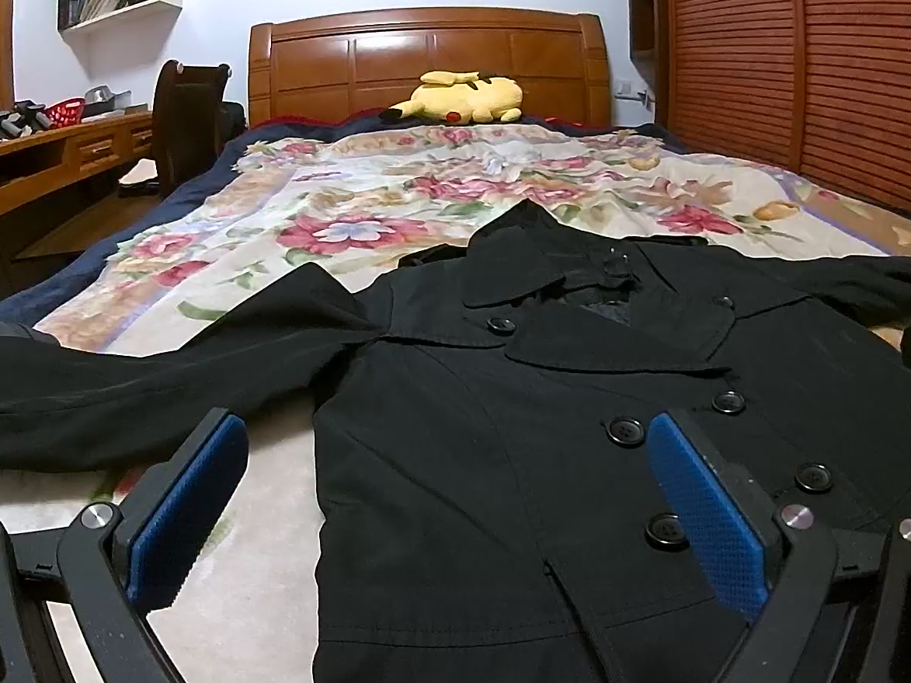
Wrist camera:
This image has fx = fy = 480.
The camera sees the yellow plush toy at a depth of 154 cm.
In the depth comparison of the wooden headboard near [331, 69] and the floral bedspread near [356, 203], the closer one is the floral bedspread.
The Euclidean distance from the yellow plush toy near [456, 97] to the floral bedspread near [356, 203] measures 90 cm.
The maximum extent of the yellow plush toy is roughly 38 cm.
